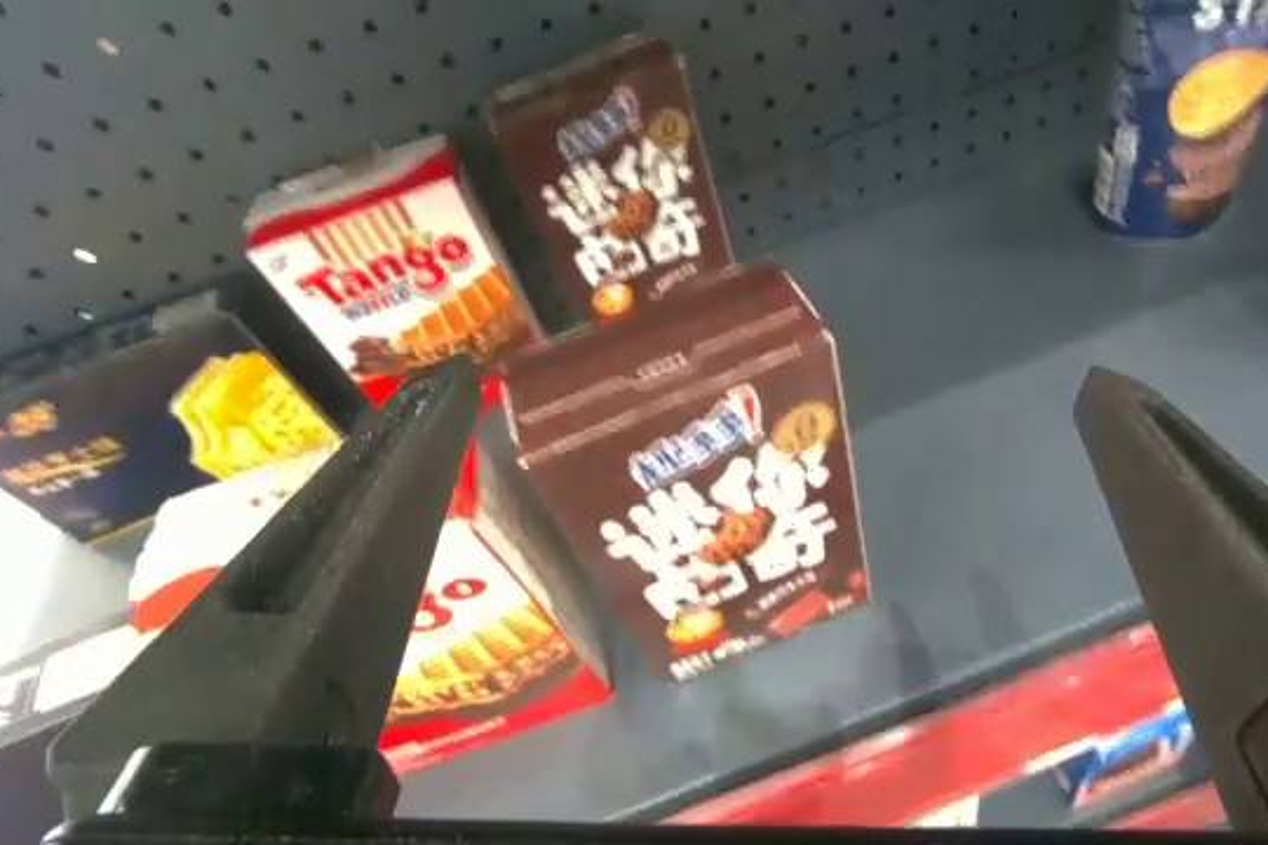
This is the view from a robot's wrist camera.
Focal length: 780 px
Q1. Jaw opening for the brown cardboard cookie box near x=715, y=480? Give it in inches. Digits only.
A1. 3.7

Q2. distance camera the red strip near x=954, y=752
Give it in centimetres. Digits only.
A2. 29.6

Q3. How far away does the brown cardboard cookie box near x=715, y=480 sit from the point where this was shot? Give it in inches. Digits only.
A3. 9.2

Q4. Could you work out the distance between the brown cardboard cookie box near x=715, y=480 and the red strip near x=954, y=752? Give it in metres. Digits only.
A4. 0.155

